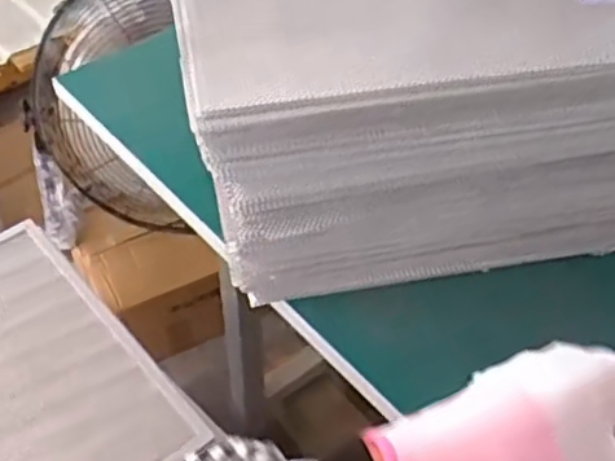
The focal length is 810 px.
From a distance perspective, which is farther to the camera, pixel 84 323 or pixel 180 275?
pixel 180 275

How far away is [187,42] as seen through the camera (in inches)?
23.14

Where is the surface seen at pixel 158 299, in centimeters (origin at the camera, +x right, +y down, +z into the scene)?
(-26.0, 12.1, 140.3)

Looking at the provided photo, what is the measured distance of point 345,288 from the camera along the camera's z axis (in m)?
0.650

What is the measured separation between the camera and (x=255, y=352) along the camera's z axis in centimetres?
117.4

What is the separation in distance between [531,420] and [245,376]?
873 millimetres

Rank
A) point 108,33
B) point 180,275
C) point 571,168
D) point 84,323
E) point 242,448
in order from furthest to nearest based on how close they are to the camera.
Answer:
point 180,275 → point 108,33 → point 84,323 → point 571,168 → point 242,448

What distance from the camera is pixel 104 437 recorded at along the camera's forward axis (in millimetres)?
719

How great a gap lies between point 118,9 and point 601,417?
979 mm

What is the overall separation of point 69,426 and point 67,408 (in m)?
0.019

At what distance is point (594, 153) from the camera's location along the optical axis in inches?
24.19

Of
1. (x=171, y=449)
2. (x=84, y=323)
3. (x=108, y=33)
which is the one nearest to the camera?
(x=171, y=449)

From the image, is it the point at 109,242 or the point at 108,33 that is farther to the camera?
the point at 109,242

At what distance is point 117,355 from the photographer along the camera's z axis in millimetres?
775

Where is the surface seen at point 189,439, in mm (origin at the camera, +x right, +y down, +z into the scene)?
(-106, 187, 721)

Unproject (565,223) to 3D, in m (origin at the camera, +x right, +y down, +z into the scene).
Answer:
(0.204, -0.006, 0.658)

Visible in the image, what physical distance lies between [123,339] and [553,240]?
411mm

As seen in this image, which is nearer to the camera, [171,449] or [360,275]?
[360,275]

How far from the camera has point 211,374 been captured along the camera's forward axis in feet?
4.943

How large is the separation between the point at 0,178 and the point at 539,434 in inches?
66.27

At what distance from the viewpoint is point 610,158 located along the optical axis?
620mm

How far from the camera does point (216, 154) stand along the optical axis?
537 mm

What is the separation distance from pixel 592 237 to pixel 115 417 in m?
0.441
